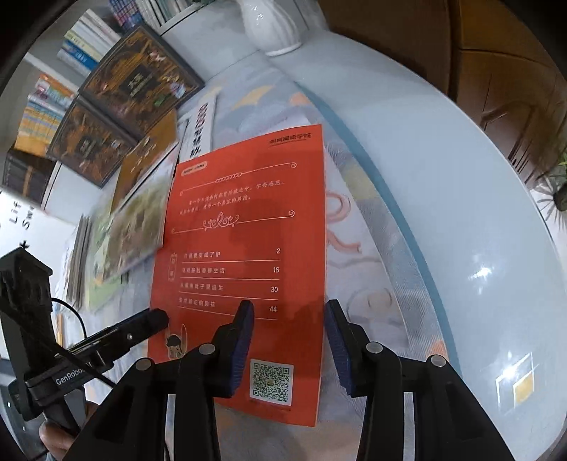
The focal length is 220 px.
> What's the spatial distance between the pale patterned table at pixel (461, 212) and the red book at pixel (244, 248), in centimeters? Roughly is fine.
Somewhere around 18 centimeters.
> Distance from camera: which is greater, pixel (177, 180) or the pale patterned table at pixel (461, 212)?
Pixel (177, 180) is further away.
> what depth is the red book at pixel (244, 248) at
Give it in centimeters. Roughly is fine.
That's 17 centimeters.
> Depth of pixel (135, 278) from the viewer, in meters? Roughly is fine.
That's 0.24 meters.
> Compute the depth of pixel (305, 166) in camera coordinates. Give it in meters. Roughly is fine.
Close to 0.18 meters.
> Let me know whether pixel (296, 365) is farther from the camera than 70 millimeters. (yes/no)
Yes
